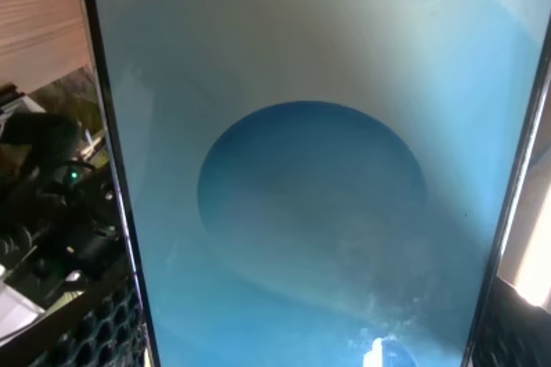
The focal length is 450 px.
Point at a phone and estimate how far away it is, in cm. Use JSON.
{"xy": [324, 49], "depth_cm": 7.0}
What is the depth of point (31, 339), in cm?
6.7
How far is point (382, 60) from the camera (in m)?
0.070
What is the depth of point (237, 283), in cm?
8.8
